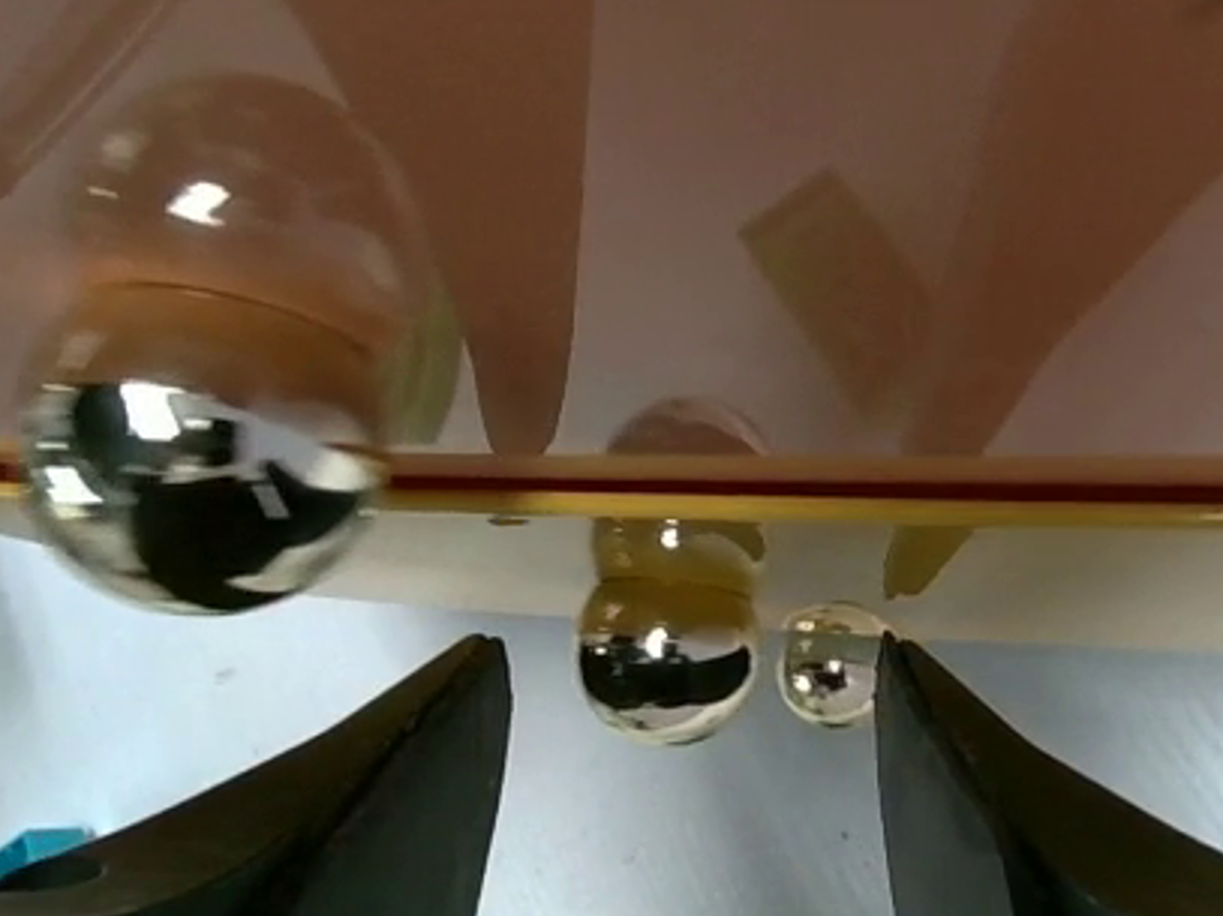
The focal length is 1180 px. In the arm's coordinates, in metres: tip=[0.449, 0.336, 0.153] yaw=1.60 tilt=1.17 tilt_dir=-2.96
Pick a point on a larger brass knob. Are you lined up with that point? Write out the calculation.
Larger brass knob: pixel (199, 476)
Spot straight below the gripper: (690, 668)
Offset right in the picture: about 0.000 m
Offset up in the picture: about 0.000 m
Picture right, in the arm's axes = (cos(yaw), sin(yaw)) = (cos(1.60), sin(1.60)) = (-0.029, 1.000)
Picture up, in the arm's axes = (-sin(yaw), cos(yaw)) = (-1.000, -0.029)
Move = offset right * picture right + offset up * picture up = 0.000 * (-0.029, 1.000) + 0.000 * (-1.000, -0.029) = (0.000, 0.000) m
Goal = tip + move = (0.449, 0.336) + (0.000, 0.000) = (0.449, 0.336) m
Length of the move = sqrt(0.000^2 + 0.000^2) = 0.000 m
Lined up (within 0.02 m)? 0.000 < 0.02, so yes
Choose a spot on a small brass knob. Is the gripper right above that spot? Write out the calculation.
Small brass knob: pixel (665, 653)
Spot straight below the gripper: (690, 668)
Offset right in the picture: about 0.002 m
Offset up in the picture: about 0.000 m
Picture right, in the arm's axes = (cos(yaw), sin(yaw)) = (cos(1.60), sin(1.60)) = (-0.029, 1.000)
Picture up, in the arm's axes = (-sin(yaw), cos(yaw)) = (-1.000, -0.029)
Move = offset right * picture right + offset up * picture up = 0.002 * (-0.029, 1.000) + 0.000 * (-1.000, -0.029) = (0.000, 0.002) m
Goal = tip + move = (0.449, 0.336) + (0.000, 0.002) = (0.449, 0.338) m
Length of the move = sqrt(0.000^2 + 0.002^2) = 0.002 m
Lined up (within 0.02 m)? 0.002 < 0.02, so yes
